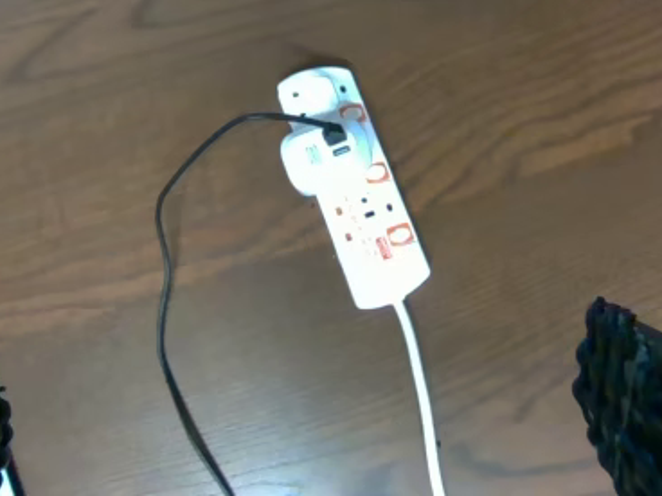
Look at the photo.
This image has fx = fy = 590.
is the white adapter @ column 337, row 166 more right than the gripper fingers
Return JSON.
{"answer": true}

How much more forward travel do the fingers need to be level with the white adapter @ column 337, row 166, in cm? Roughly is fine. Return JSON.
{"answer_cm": 34}

